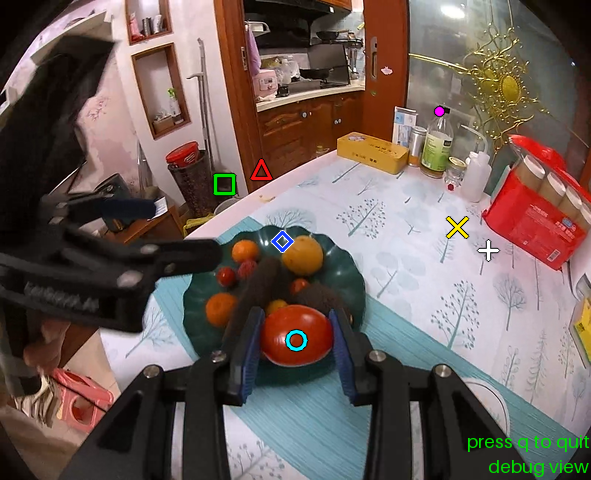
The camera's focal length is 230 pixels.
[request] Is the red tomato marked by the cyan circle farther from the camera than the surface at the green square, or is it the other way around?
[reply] The surface at the green square
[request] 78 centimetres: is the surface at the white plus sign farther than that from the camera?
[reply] No
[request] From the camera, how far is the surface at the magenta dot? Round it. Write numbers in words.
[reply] Thirty-eight centimetres
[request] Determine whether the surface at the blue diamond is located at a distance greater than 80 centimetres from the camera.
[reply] No
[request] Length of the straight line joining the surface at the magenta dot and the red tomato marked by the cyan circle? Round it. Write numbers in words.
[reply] Fifty-nine centimetres
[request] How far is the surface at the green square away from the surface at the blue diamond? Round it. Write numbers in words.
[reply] One hundred twenty-three centimetres
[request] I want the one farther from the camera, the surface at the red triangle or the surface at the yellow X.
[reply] The surface at the red triangle
